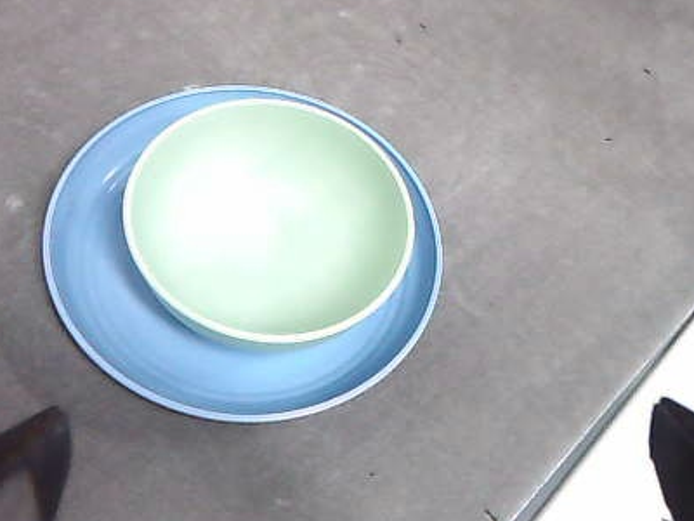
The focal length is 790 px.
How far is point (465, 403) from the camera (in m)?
0.40
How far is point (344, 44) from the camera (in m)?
0.53
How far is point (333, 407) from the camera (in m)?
0.39
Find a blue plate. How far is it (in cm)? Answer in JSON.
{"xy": [195, 374], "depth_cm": 38.0}
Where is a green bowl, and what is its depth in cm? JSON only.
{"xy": [271, 230], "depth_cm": 43.3}
